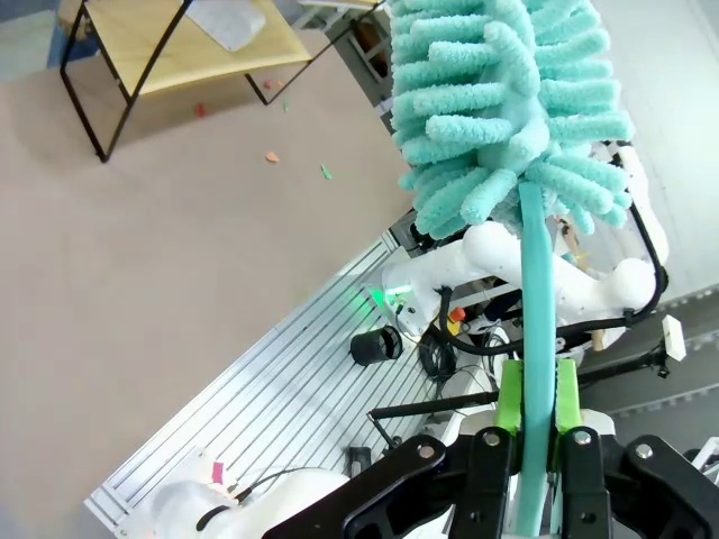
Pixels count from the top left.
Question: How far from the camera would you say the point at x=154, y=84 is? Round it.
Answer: 46 centimeters.

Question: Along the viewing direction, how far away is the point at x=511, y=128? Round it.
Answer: 12 centimeters.

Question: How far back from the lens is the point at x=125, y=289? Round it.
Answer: 53 centimeters.

